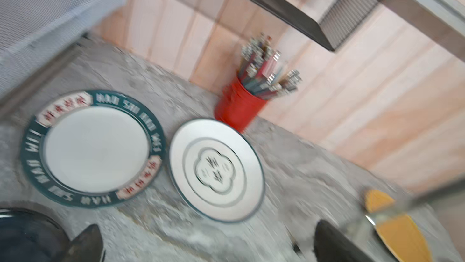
### What's the remaining forward stroke to the dark-lettered plate at (93, 149), in cm? Roughly is fine. Say it as you would aloud.
twenty-three centimetres

### Is the dark-lettered plate at (93, 149) on the left or right of the gripper as seen in the photo?
left

